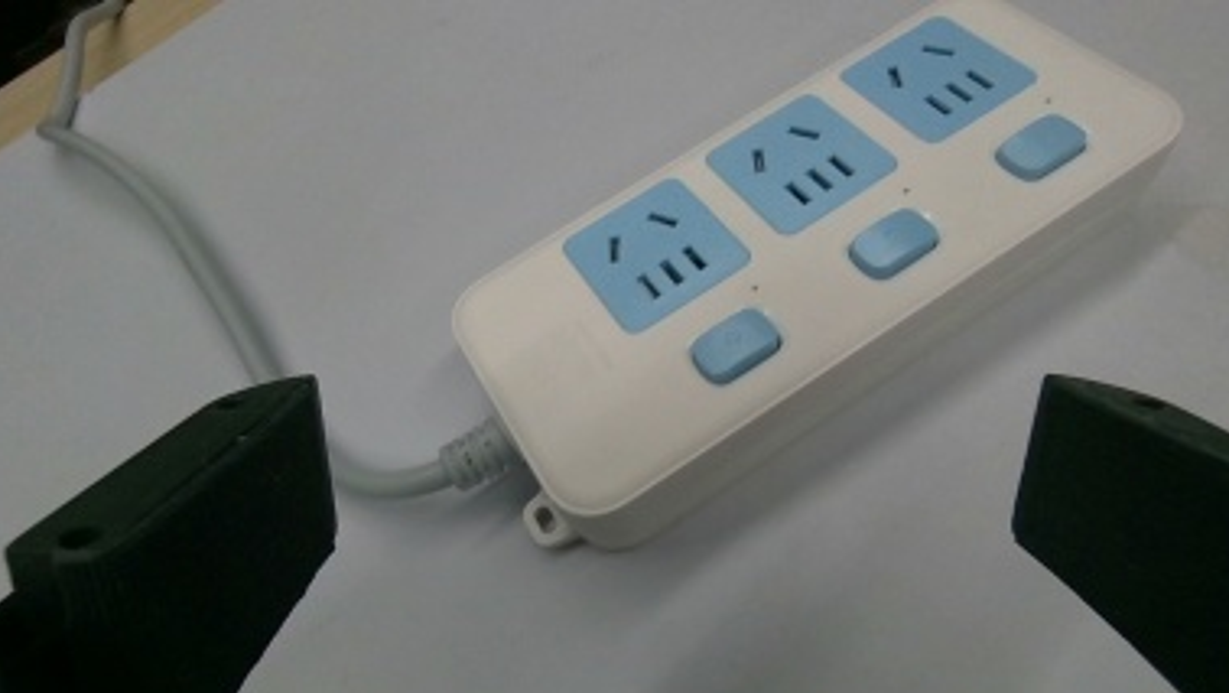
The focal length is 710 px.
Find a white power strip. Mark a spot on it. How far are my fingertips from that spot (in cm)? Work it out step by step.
Where the fingertips would meet: at (685, 431), depth ≈ 11.2 cm
White power strip: at (817, 258), depth ≈ 15.6 cm
Ahead = object depth - fingertip depth = 15.6 - 11.2 = 4.4 cm
Right of the fingertips ≈ 3.4 cm
Down from the fingertips ≈ -3.6 cm
Straight-line distance = √(ahead² + right² + down²) = √(4.4² + 3.4² + (-3.6)²) = 6.6 cm
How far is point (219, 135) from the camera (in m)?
0.270
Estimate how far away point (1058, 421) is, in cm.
8.5
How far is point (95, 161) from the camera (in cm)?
25.7
